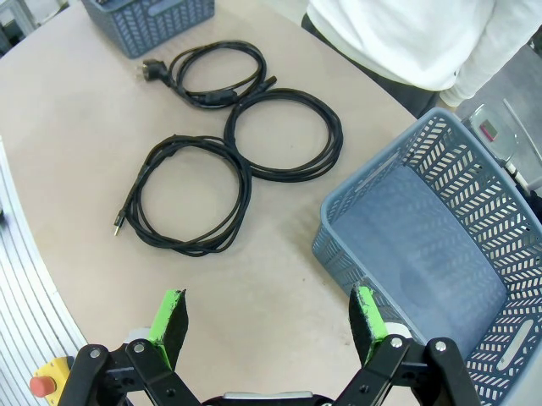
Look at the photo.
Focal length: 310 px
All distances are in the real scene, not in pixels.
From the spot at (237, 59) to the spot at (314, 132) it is 19.5 centimeters.
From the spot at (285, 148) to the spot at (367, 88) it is 19.4 centimeters.
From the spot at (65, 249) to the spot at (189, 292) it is 19.8 centimeters.
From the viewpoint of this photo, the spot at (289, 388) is 32.6 centimeters away.
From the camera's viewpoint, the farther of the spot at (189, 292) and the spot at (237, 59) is the spot at (237, 59).
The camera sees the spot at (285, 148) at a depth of 42.8 centimeters.
